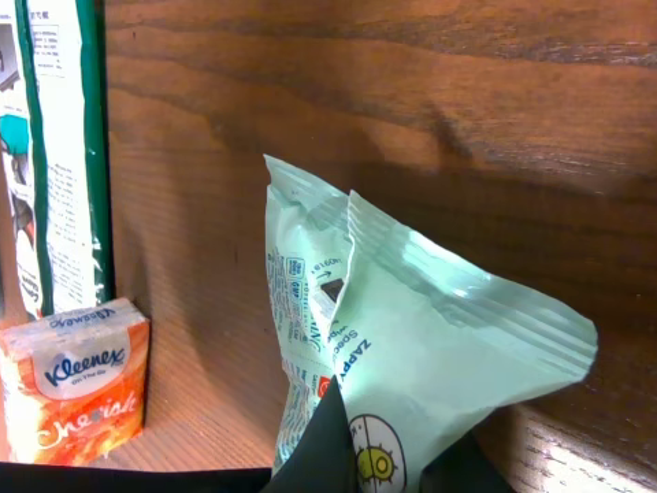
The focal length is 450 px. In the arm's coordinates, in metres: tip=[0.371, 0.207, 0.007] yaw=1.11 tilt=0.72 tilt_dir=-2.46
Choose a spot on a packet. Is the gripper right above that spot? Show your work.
Packet: at (73, 356)
Where the gripper would land: (427, 377)
Gap right in the picture ≈ -0.151 m
Gap up in the picture ≈ -0.025 m, after correcting for the viewing angle (in raw pixels, the point is above the landing spot)
Picture right, in the arm's axes = (cos(yaw), sin(yaw)) = (cos(1.11), sin(1.11)) = (0.445, 0.896)
Picture up, in the arm's axes = (-sin(yaw), cos(yaw)) = (-0.896, 0.445)
Move = gap right × picture right + gap up × picture up = -0.151 × (0.445, 0.896) + (-0.025) × (-0.896, 0.445) = (-0.045, -0.146) m
Goal = tip + move = (0.371, 0.207) + (-0.045, -0.146) = (0.326, 0.061) m
Distance to move = √((-0.045)² + (-0.146)²) = 0.153 m
Lined up (within 0.02 m)? 0.153 ≥ 0.02, so no
